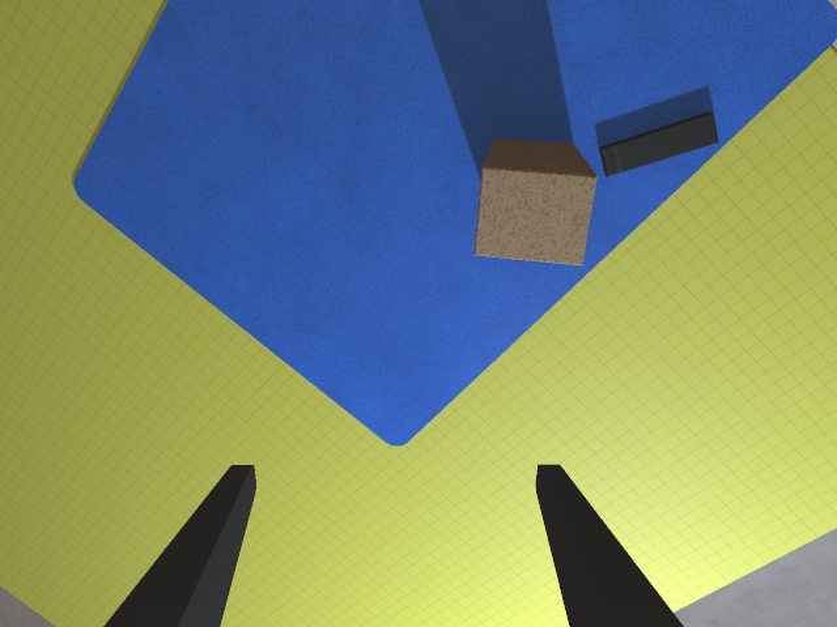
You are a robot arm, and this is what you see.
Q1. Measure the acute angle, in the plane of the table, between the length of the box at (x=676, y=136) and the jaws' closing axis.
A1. approximately 21°

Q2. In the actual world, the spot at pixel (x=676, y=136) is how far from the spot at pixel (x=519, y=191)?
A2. approximately 16.4 cm

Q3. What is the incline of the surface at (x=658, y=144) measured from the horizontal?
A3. approximately 0°

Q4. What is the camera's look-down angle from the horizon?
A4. approximately 66°

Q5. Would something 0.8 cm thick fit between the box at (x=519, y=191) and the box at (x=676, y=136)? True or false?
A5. true

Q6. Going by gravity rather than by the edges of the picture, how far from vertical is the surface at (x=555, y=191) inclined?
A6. approximately 90°

